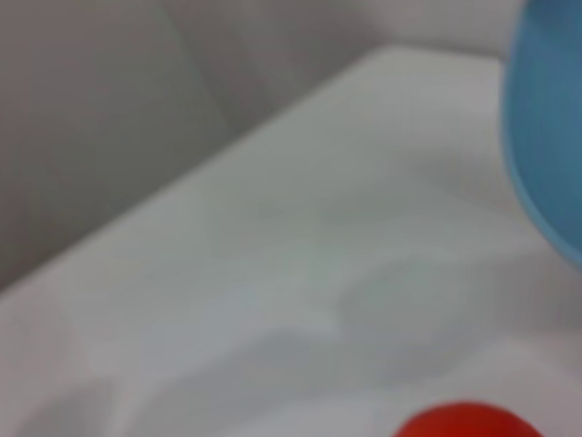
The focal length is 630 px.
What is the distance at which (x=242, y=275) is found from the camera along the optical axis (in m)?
0.47

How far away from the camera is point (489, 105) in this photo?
1.688ft

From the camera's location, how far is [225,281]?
0.48 metres

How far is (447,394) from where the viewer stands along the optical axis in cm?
31.7

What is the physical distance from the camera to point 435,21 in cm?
61.2

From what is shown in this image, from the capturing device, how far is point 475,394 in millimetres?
309
